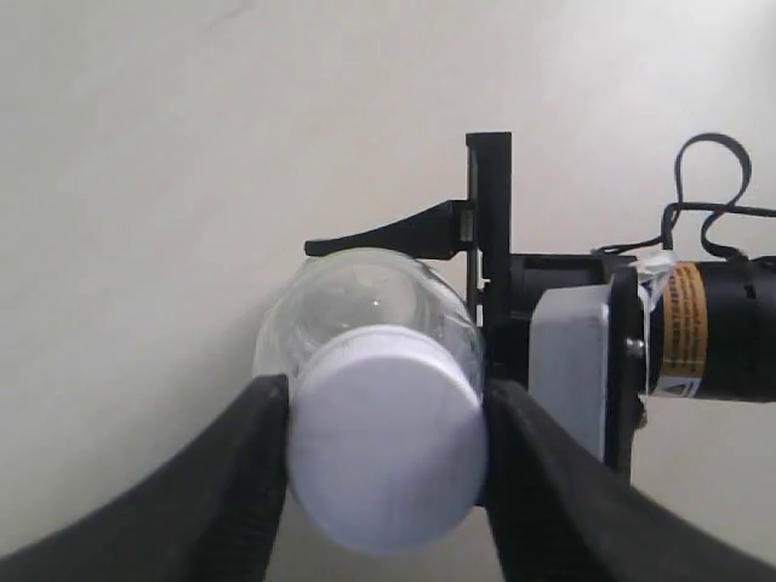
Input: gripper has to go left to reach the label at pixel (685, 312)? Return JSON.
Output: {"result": false}
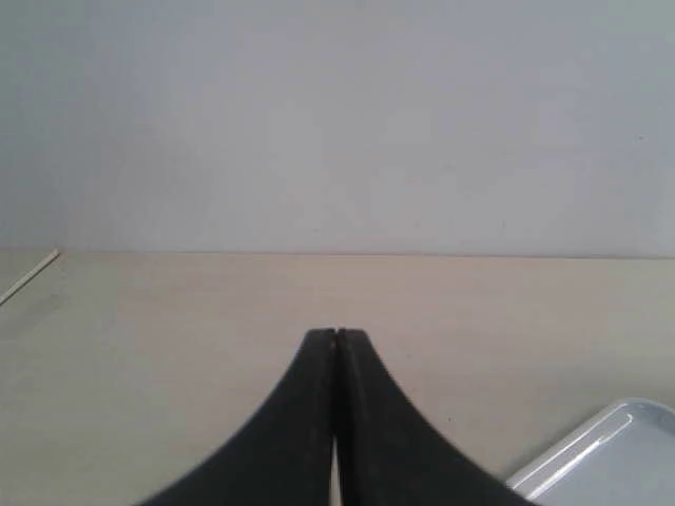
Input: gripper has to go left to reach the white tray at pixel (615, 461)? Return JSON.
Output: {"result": false}
